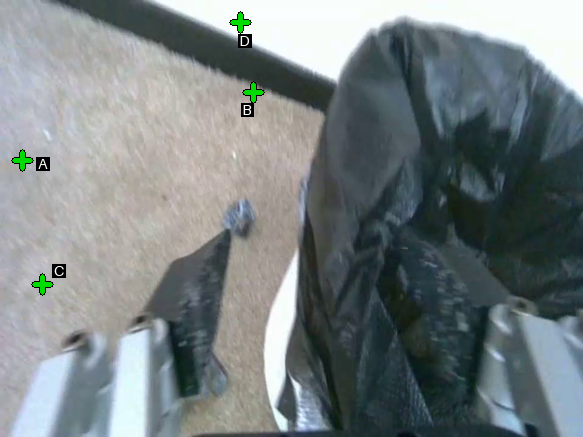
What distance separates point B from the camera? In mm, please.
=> 487 millimeters.
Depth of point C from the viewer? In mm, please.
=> The camera is 319 millimeters from point C.
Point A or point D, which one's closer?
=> Point A, by the look of it.
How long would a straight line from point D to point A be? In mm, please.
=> I get 322 millimeters.
